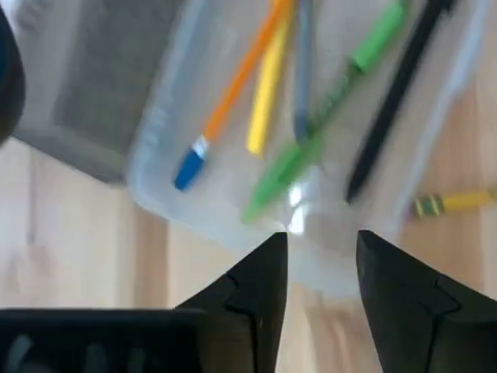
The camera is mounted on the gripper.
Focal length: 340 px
Operator: Suppose each object is pasted where the other one was. Is the black pen at (422, 36) now to the right or left of the yellow pencil at (273, 58)?
Robot: left
Operator: If I nudge the black pen at (422, 36) horizontally to increase its separation from the gripper, does it move left or right?
Robot: right
